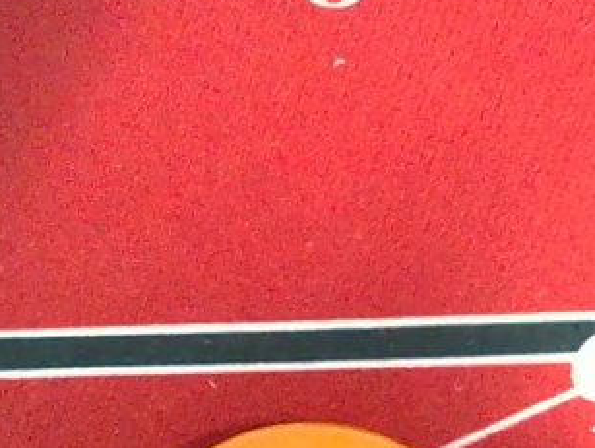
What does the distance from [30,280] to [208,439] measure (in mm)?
30

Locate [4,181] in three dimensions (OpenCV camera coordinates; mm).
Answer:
(-37, -5, 96)

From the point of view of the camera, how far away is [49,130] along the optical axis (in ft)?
0.316

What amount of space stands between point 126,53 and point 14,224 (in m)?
0.025

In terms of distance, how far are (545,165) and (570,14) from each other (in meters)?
0.019

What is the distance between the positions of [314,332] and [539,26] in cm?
4.7

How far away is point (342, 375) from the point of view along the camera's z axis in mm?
94

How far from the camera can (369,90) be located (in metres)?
0.096

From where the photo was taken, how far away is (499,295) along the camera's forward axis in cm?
9.4

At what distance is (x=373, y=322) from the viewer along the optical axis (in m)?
0.094

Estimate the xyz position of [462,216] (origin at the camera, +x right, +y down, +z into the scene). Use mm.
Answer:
(21, -1, 95)

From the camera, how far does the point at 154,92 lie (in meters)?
0.096

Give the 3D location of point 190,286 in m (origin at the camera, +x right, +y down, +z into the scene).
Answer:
(-0.013, 0.008, 0.095)

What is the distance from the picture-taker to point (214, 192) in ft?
0.313

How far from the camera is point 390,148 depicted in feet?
0.313

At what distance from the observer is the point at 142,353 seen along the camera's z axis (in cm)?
9.5

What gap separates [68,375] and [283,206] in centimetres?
3.4
